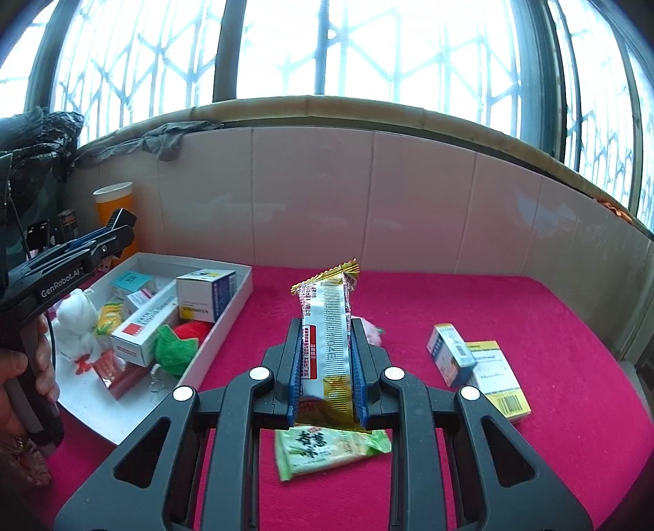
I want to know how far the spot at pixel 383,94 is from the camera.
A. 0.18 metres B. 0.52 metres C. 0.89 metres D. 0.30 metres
B
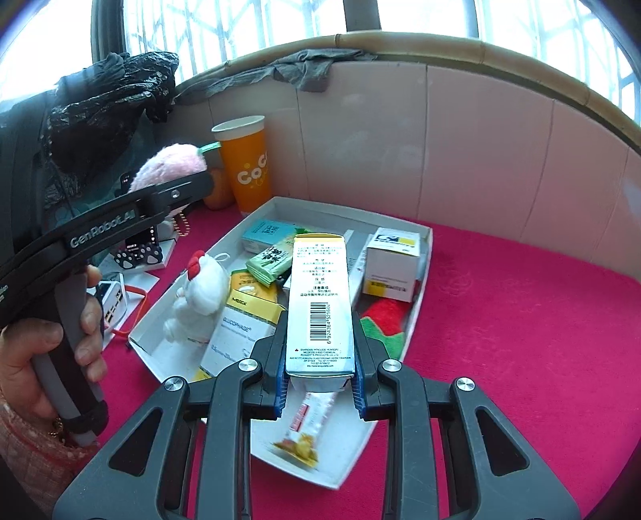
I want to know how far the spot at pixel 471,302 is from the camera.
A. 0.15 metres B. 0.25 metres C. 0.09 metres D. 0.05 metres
B
